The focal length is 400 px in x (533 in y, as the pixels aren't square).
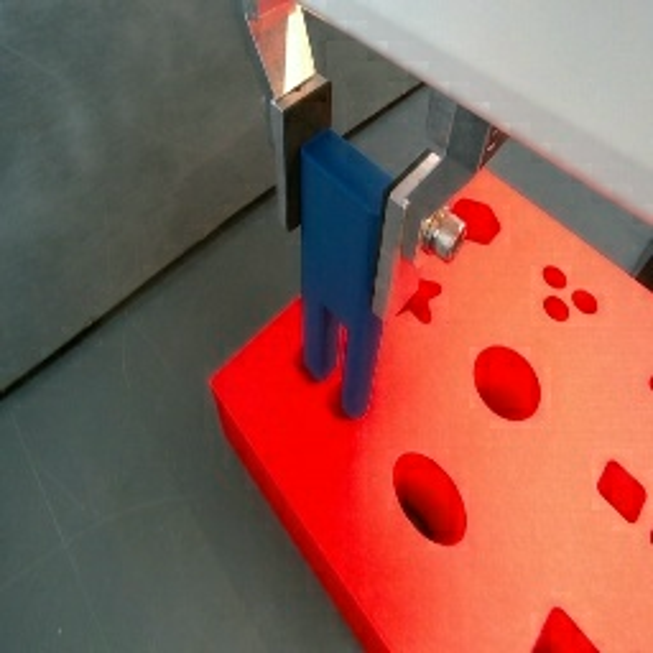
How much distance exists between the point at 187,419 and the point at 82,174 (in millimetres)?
144

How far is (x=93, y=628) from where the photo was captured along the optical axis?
0.656 ft

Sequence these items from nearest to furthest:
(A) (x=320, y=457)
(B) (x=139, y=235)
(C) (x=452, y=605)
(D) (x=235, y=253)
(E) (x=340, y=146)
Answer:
(E) (x=340, y=146), (C) (x=452, y=605), (A) (x=320, y=457), (B) (x=139, y=235), (D) (x=235, y=253)

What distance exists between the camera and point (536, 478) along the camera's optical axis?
0.623ft

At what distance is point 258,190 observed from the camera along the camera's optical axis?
1.115 feet

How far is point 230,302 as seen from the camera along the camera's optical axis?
0.30m

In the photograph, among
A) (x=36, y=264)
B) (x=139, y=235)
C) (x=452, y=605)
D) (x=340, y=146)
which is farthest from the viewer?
(x=139, y=235)

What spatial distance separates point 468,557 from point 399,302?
97mm

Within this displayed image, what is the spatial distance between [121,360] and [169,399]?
0.04m

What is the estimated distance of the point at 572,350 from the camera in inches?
8.82

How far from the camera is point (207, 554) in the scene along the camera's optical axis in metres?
0.22

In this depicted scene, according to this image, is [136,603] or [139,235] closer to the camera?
[136,603]

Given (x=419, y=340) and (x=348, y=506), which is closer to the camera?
(x=348, y=506)

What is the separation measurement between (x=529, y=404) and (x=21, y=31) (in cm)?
34.6

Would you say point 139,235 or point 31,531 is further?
point 139,235

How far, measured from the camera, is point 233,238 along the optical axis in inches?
12.86

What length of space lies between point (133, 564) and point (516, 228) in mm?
281

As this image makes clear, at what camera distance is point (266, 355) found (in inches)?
8.60

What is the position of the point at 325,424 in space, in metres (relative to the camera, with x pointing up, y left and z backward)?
(-0.036, -0.003, -0.201)

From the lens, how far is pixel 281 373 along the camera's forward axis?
0.701 feet

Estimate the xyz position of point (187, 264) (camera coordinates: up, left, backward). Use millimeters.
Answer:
(38, 103, -313)

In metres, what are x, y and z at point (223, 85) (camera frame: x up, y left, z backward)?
(0.145, 0.076, -0.315)

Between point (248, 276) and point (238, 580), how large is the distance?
163 millimetres
